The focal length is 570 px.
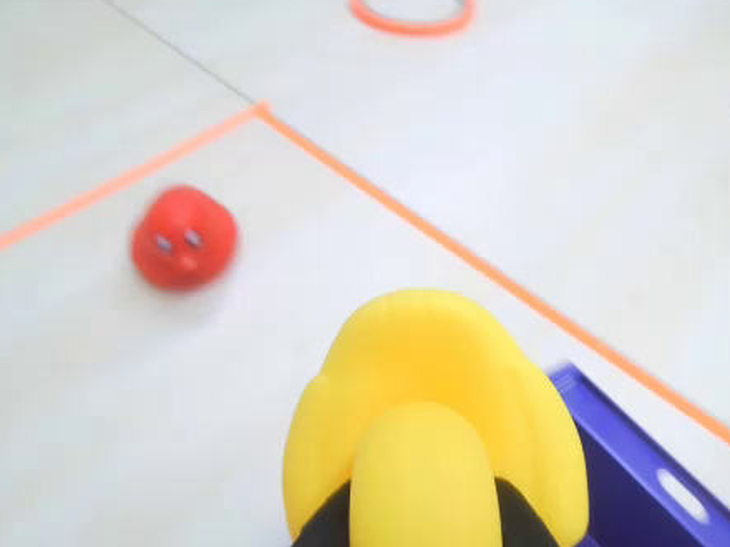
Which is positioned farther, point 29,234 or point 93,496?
point 29,234

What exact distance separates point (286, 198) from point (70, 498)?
0.181 metres

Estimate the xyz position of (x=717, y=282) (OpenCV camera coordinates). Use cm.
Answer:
(17.5, 0.5, 28.8)

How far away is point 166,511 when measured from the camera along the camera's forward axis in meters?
0.202

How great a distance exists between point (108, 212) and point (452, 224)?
180 millimetres

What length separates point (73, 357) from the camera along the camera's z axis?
0.246m

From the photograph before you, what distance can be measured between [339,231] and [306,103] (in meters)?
0.116

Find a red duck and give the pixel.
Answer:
(183, 239)

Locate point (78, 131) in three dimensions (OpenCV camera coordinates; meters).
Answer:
(-0.166, -0.082, 0.343)

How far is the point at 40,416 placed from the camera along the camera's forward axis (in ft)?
0.739

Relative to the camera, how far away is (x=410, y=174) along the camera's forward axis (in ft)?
1.108

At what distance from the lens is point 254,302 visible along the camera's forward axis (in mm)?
271

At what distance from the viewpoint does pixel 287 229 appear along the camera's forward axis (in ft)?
1.000

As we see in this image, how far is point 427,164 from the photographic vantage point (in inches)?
13.57

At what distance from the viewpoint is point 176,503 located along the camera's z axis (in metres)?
0.205

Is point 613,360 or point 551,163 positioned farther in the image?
point 551,163

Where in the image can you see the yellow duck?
(427, 435)

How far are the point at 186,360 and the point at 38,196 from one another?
0.136 meters
